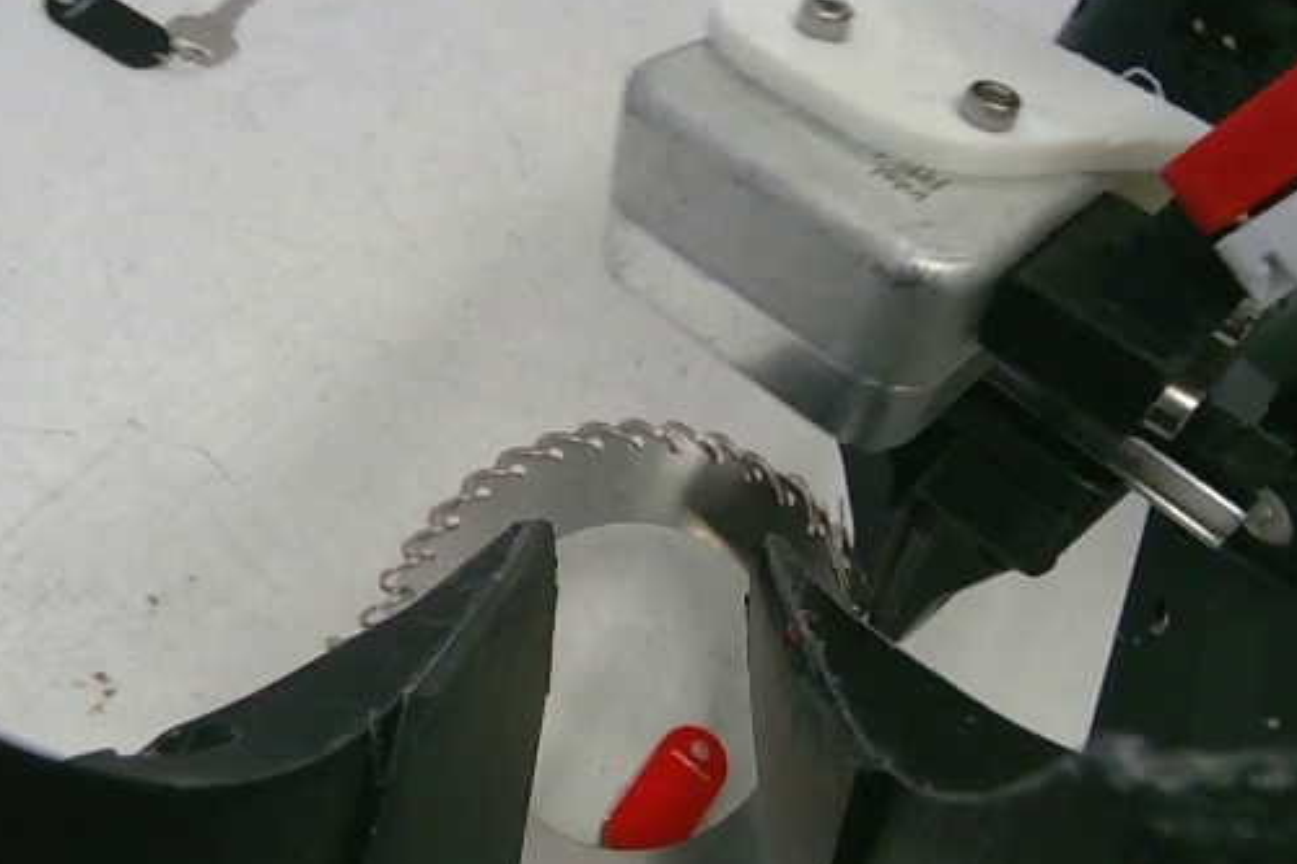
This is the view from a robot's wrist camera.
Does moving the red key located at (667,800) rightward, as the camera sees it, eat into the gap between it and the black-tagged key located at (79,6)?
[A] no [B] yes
A
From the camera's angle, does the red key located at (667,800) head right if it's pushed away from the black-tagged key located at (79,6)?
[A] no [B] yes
B
